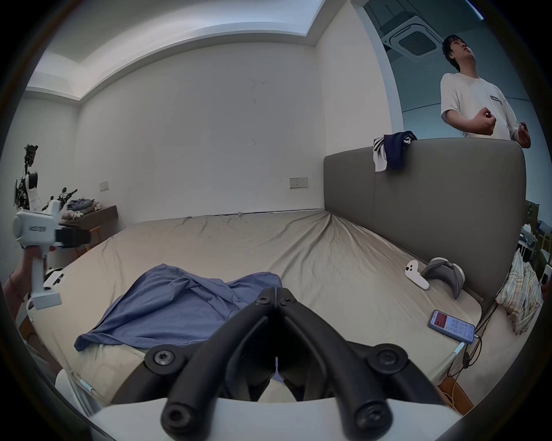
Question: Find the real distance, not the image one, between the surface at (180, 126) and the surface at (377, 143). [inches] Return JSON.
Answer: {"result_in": 60.9}

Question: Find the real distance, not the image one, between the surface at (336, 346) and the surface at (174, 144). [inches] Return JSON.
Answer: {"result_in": 66.3}

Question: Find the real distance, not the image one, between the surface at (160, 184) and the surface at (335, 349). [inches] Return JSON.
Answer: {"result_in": 67.7}

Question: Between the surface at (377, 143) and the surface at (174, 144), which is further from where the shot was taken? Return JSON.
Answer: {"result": "surface at (174, 144)"}

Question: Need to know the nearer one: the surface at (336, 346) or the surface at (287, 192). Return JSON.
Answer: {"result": "surface at (336, 346)"}

